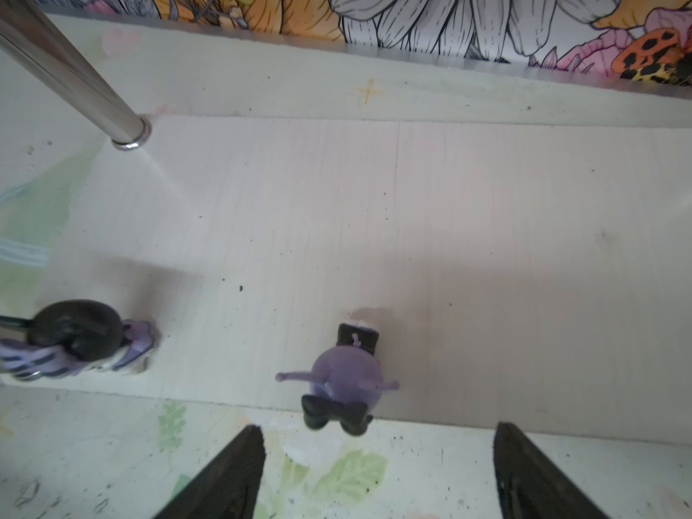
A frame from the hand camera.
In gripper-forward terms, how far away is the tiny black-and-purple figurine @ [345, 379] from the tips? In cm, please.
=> 3.5
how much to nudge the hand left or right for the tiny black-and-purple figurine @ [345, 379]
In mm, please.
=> left: 14
